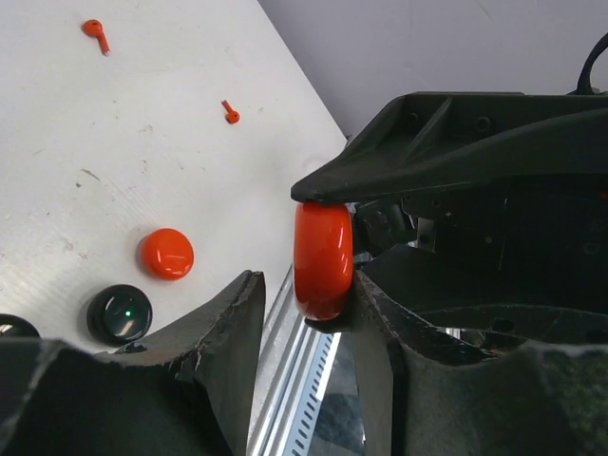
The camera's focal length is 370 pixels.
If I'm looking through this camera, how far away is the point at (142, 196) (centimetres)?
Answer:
Roughly 35.0 centimetres.
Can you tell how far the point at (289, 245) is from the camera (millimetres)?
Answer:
Roughly 508 millimetres.
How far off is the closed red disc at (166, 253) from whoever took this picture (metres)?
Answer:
Close to 0.330 metres.
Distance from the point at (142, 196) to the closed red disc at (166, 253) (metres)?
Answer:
About 0.064 metres apart.
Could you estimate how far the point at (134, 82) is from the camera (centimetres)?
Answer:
38.2 centimetres or so.
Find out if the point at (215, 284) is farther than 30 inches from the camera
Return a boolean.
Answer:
false
